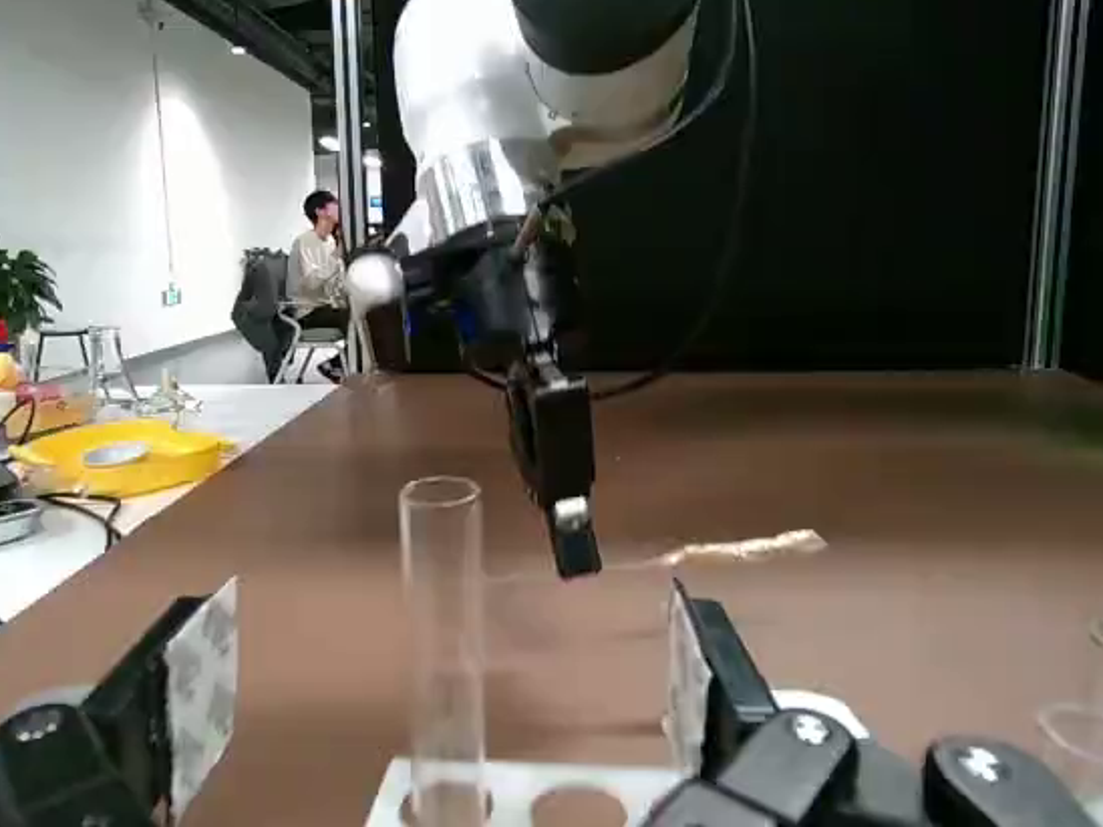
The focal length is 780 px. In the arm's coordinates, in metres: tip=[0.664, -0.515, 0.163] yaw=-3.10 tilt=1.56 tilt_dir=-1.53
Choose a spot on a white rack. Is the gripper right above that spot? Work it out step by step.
White rack: at (532, 793)
Spot straight below the gripper: below the image
Error right in the image ≈ 0.014 m
Error up in the image ≈ 0.034 m
Image right, in the arm's axes = (cos(yaw), sin(yaw)) = (cos(-3.10), sin(-3.10)) = (-0.999, -0.042)
Image up, in the arm's axes = (-sin(yaw), cos(yaw)) = (0.042, -0.999)
Move = error right × image right + error up × image up = 0.014 × (-0.999, -0.042) + 0.034 × (0.042, -0.999) = (-0.013, -0.035) m
Goal = tip + move = (0.664, -0.515) + (-0.013, -0.035) = (0.651, -0.550) m
Distance to move = √((-0.013)² + (-0.035)²) = 0.037 m
Lined up (within 0.02 m)? 0.037 ≥ 0.02, so no
